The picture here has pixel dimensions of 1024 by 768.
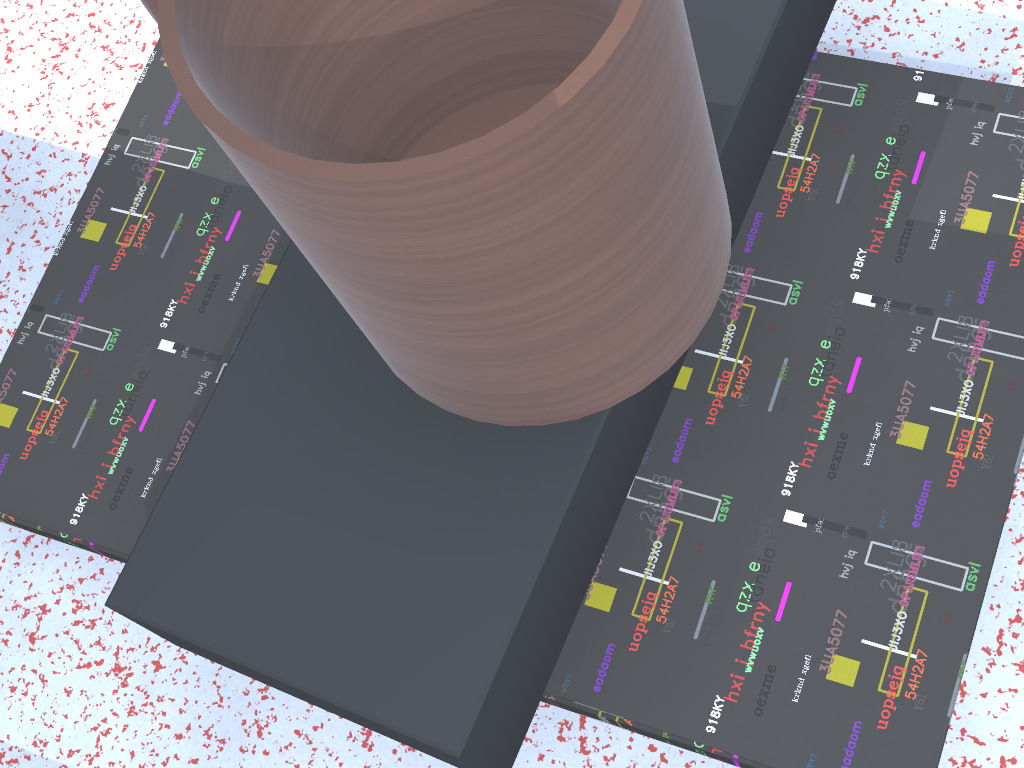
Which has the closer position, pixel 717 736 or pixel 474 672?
pixel 474 672

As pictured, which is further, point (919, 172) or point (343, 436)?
point (919, 172)

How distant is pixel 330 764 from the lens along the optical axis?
0.356 meters

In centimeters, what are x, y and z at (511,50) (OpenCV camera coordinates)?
(0.0, -7.1, 33.9)

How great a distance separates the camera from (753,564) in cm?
34.2

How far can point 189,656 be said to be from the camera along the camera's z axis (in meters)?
0.374

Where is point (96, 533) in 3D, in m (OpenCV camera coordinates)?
(-0.100, 0.036, 0.382)

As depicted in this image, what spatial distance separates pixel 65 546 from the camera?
1.290 ft

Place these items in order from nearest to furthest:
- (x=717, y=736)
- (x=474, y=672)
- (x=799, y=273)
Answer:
(x=474, y=672)
(x=717, y=736)
(x=799, y=273)

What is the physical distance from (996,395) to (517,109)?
121 mm

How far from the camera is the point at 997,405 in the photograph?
0.343 meters

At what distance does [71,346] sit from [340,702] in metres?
0.141

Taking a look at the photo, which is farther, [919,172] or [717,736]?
[919,172]

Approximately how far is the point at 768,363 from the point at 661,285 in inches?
2.82

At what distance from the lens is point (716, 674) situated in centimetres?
33.5

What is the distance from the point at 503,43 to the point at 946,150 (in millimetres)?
109

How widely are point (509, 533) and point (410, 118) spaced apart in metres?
0.094

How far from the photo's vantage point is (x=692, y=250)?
11.76 inches

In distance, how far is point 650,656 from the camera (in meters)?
0.339

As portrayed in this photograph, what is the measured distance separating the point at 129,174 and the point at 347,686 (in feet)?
0.565

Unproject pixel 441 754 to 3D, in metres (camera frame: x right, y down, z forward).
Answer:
(-0.014, 0.074, 0.317)

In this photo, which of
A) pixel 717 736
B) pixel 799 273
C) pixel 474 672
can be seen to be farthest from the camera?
pixel 799 273

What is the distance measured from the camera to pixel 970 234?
1.179ft
